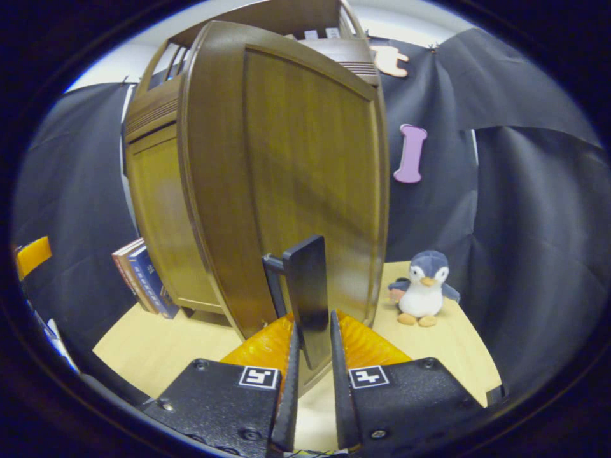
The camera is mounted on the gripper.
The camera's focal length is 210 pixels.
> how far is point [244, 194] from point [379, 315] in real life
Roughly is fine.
About 22 inches
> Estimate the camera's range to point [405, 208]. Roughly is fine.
About 33 inches
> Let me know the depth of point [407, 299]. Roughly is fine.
About 18 inches
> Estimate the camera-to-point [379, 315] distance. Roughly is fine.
About 20 inches
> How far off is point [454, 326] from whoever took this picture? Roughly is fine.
About 15 inches
